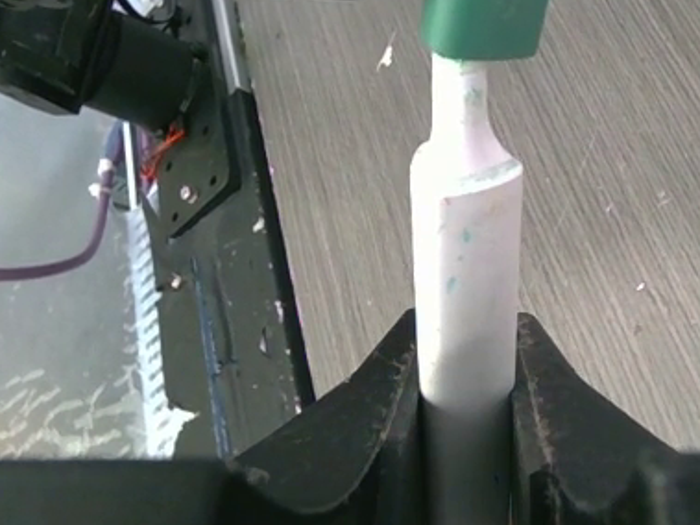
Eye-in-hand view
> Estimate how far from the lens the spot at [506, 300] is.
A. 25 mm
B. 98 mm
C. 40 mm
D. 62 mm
B
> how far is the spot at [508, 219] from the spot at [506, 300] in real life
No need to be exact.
11 mm
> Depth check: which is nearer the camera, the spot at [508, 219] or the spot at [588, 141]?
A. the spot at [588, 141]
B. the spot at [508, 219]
B
